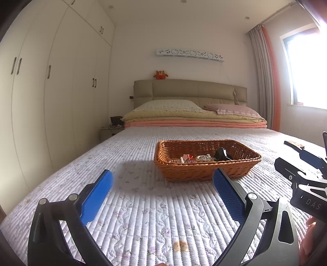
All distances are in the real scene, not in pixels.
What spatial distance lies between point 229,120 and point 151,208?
1304 millimetres

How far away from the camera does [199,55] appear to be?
1689 millimetres

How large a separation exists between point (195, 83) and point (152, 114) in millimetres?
957

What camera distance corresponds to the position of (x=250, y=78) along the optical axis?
1778 millimetres

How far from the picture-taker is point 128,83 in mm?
1864

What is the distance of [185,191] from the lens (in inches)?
9.75

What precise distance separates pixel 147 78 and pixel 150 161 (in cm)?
175.8

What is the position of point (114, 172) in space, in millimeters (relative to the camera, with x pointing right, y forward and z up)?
(-137, 322, -102)

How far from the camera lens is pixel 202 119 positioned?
1.23 meters

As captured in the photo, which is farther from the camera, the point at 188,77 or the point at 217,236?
the point at 188,77

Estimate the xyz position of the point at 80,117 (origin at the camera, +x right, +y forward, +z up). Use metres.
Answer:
(-0.959, 1.214, 0.208)

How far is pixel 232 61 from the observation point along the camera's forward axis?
173.1cm

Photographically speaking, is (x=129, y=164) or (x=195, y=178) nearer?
(x=195, y=178)

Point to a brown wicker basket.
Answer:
(206,169)

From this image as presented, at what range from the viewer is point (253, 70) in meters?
1.73

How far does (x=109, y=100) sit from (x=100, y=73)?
1.634 feet

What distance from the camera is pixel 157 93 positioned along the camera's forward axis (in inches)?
68.73
